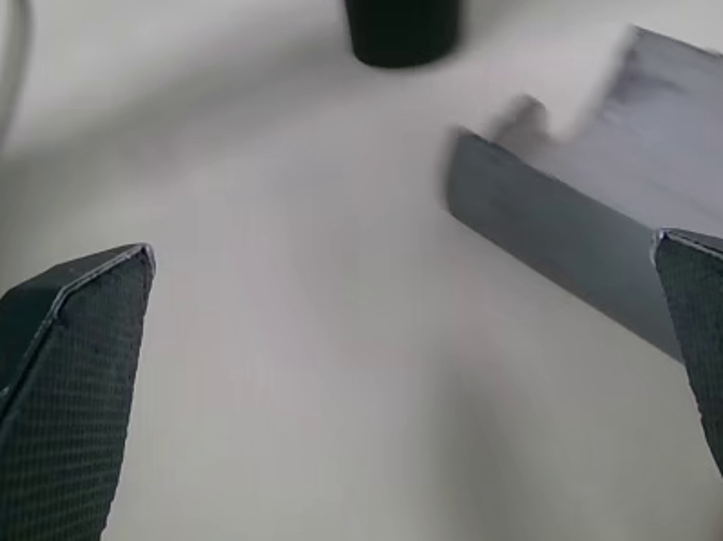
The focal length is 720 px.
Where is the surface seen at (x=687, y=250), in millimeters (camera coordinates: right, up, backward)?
(42, 3, -94)

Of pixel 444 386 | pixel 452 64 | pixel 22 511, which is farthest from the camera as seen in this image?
pixel 452 64

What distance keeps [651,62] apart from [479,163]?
0.340 ft

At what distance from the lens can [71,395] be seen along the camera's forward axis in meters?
0.071

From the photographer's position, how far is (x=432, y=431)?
202mm

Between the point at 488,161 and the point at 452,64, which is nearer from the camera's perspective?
the point at 488,161

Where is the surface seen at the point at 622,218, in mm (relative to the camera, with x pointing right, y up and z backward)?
(75, 15, -208)

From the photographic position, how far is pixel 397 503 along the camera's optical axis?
188mm

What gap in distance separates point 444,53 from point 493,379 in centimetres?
19.1

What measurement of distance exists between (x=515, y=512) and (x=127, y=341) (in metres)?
0.125

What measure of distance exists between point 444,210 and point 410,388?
0.081m

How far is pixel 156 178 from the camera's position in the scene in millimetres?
296

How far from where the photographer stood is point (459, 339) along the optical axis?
8.89 inches

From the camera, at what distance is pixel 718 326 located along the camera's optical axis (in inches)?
3.43

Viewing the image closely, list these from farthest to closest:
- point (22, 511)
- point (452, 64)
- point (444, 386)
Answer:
point (452, 64) → point (444, 386) → point (22, 511)

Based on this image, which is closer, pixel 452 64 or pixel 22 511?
pixel 22 511

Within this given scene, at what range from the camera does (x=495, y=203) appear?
0.802ft

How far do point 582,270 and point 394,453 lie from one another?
0.084 meters

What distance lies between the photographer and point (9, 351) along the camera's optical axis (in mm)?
65

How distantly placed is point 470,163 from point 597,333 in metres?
0.069

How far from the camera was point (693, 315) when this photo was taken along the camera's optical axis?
9.3 centimetres

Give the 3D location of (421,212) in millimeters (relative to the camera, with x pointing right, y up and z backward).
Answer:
(22, 22, -269)

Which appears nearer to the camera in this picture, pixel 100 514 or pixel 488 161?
pixel 100 514
